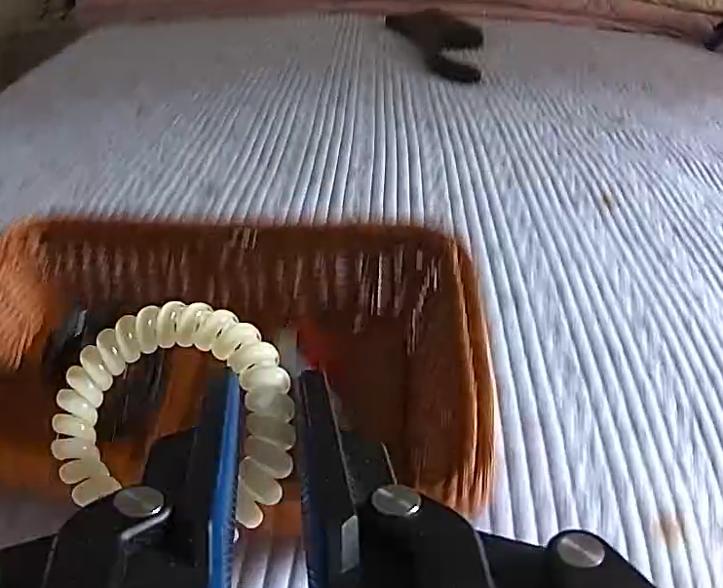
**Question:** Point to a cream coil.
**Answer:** (153, 330)

